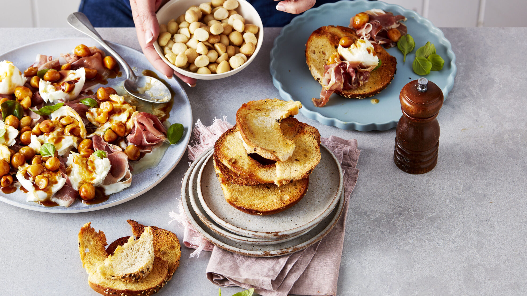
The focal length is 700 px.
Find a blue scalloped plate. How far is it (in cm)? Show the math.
Pixel: (339, 105)
Opposite edges: (269, 68), (455, 67)
Size in the image = √((455 − 269)² + (68 − 67)²) = 186 px
Physical size ≈ 23.3 cm
Distance from the camera = focal length × physical size / size in the image = 700 × 23.3 / 186 = 87.7 cm
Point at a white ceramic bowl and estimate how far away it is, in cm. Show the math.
Pixel: (196, 0)
Opposite edges: (157, 13), (261, 41)
Size in the image = √((261 − 157)² + (41 − 13)²) = 108 px
Physical size ≈ 13.7 cm
Distance from the camera = focal length × physical size / size in the image = 700 × 13.7 / 108 = 88.8 cm
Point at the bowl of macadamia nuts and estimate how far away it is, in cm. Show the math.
Pixel: (207, 34)
Opposite edges: (158, 34), (262, 35)
Size in the image = √((262 − 158)² + (35 − 34)²) = 104 px
Physical size ≈ 12.6 cm
Distance from the camera = focal length × physical size / size in the image = 700 × 12.6 / 104 = 84.8 cm
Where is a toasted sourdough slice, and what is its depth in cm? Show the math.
Pixel: (277, 169)
Opposite edges: (220, 160), (318, 150)
Size in the image = √((318 − 220)² + (160 − 150)²) = 99 px
Physical size ≈ 9.8 cm
Distance from the camera = focal length × physical size / size in the image = 700 × 9.8 / 99 = 69.3 cm
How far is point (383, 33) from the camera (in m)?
0.903
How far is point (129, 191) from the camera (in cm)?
74.5
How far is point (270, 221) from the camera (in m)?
0.675
